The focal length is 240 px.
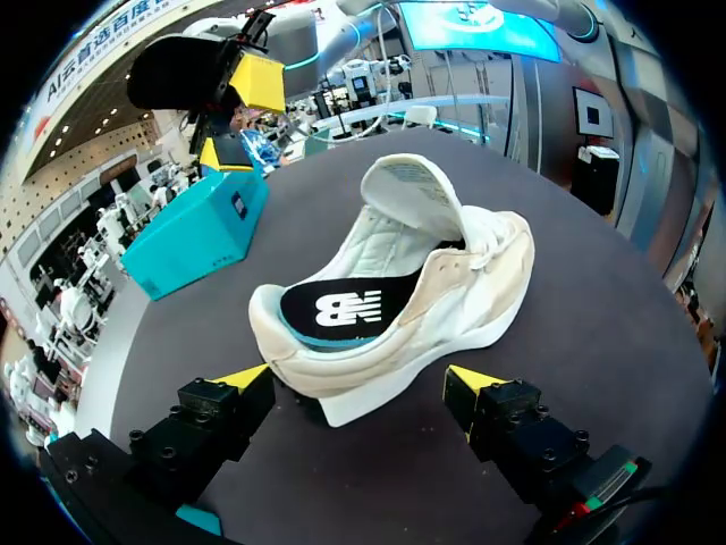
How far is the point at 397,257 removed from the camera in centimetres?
19.1

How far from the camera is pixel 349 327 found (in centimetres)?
14.5

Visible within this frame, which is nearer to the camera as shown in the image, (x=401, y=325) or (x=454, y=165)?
(x=401, y=325)

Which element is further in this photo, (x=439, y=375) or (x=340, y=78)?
(x=340, y=78)

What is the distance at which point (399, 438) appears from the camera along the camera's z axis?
0.515 feet

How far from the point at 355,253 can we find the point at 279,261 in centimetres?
22.5

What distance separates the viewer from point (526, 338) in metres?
0.182

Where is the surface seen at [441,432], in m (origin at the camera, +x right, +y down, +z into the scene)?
(0.063, 0.120, 0.152)

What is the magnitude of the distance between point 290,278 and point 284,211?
25.1 centimetres

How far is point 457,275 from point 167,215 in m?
0.760

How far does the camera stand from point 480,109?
213.1 cm

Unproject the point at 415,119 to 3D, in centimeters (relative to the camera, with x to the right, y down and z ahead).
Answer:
(42.7, -122.3, 152.9)

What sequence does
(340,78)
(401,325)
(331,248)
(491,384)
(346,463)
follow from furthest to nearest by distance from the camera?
1. (340,78)
2. (331,248)
3. (346,463)
4. (401,325)
5. (491,384)

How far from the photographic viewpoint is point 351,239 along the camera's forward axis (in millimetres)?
184

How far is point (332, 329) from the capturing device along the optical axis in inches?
5.54

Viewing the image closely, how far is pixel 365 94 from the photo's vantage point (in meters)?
2.386

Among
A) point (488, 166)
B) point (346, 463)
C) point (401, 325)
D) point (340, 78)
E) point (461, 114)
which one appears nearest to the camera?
point (401, 325)

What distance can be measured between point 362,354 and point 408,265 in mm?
92

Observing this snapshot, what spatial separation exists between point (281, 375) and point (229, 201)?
1.280 feet

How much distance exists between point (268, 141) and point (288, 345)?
5.221 feet

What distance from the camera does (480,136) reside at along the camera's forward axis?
2494 millimetres

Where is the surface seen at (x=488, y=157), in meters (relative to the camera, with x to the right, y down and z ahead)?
(0.322, -0.305, 0.487)

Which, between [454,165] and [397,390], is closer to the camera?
[397,390]
